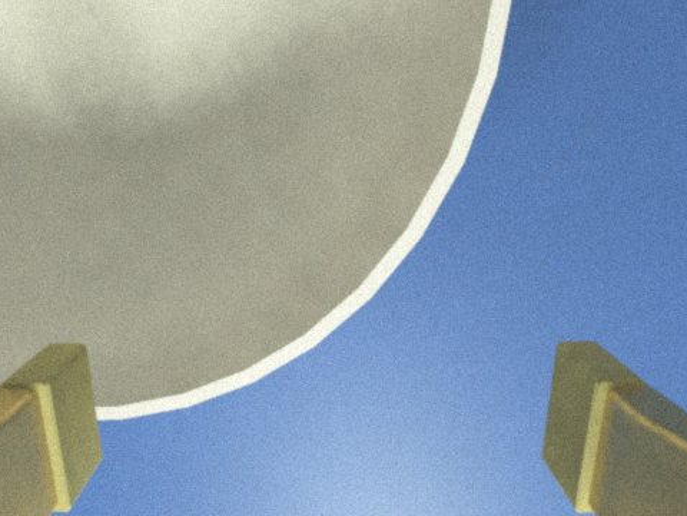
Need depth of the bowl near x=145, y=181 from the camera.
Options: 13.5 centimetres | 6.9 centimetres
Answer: 13.5 centimetres
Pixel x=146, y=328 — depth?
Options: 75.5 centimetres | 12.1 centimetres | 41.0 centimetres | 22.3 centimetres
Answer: 12.1 centimetres
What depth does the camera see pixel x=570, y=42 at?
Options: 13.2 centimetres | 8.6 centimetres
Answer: 13.2 centimetres
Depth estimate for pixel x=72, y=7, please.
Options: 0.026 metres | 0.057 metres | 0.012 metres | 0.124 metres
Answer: 0.124 metres
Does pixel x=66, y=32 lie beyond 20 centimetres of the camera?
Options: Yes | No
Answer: No
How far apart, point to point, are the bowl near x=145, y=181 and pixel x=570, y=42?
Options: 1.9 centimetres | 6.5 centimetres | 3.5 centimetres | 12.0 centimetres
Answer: 12.0 centimetres
